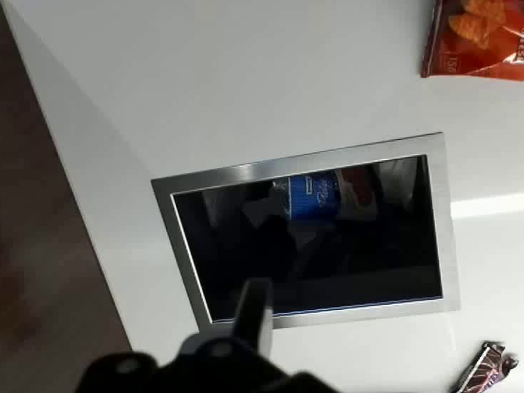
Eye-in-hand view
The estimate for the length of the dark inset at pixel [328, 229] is twenty-five centimetres.
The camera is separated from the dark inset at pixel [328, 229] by fifty-three centimetres.
